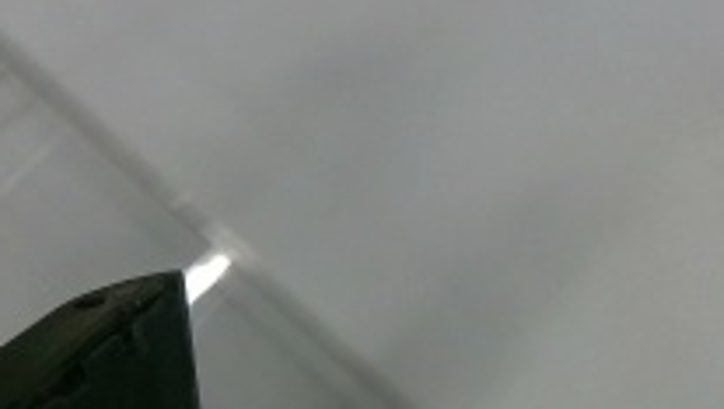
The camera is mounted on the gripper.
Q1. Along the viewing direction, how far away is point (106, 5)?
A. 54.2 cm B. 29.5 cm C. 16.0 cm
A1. B. 29.5 cm

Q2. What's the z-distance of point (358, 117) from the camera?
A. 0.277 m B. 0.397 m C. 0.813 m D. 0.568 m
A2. A. 0.277 m

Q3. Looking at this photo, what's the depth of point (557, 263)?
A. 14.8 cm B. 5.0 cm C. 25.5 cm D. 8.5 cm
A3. C. 25.5 cm

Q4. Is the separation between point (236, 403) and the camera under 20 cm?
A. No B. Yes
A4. A. No

